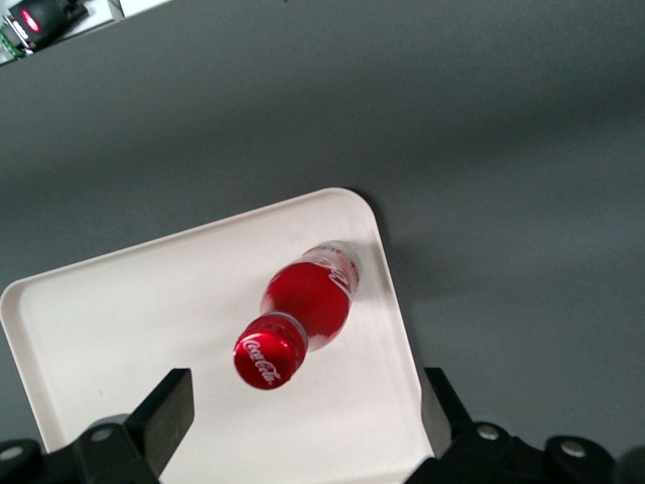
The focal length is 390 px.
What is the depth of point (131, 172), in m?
0.346
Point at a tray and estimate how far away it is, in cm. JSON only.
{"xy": [97, 328], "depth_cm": 36.5}
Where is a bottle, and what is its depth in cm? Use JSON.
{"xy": [305, 303], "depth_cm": 21.4}
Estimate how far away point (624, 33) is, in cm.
28.8
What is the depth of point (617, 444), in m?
0.319
